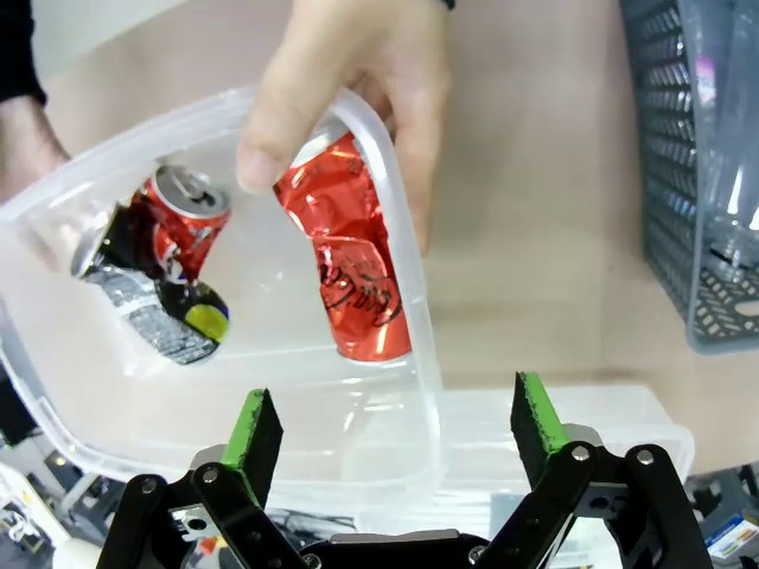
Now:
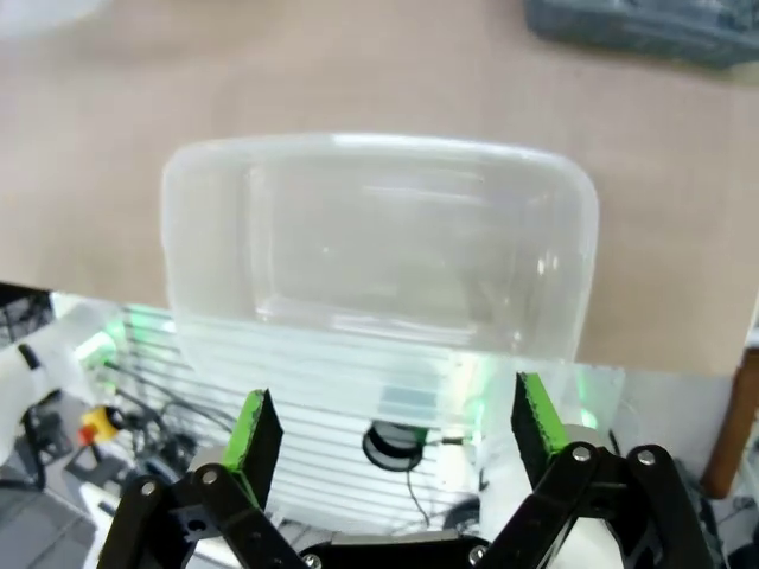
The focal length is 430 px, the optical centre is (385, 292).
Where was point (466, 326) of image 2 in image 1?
hidden
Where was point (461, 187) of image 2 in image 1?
[576, 397]
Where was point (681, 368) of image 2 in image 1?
[730, 467]
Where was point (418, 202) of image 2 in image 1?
hidden
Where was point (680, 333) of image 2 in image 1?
[731, 449]
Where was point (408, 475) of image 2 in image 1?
hidden
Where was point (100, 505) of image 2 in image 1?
out of view
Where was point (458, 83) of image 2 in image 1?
[575, 314]
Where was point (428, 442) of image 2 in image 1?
hidden
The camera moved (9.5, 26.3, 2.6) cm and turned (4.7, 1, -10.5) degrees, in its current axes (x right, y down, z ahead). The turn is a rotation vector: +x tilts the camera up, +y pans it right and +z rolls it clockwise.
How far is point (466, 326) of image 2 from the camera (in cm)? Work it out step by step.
Same point in image 1: hidden, so can't triangulate
Estimated depth ≈ 39.6 cm
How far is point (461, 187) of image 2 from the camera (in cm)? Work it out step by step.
Same point in image 1: (576, 397)
Lens distortion: too large to triangulate
Estimated depth ≈ 36.5 cm
